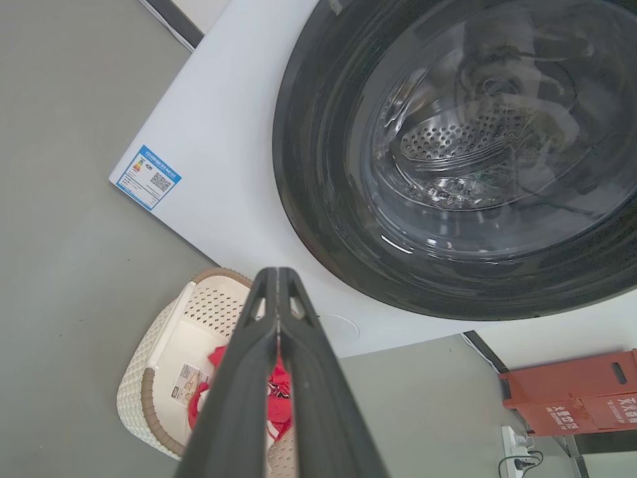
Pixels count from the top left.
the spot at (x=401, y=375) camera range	0.936 m
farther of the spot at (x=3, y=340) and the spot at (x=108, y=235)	the spot at (x=108, y=235)
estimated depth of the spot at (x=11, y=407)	0.316 m
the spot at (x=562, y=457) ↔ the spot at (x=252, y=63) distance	2.274 m
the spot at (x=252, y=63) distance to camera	0.331 m
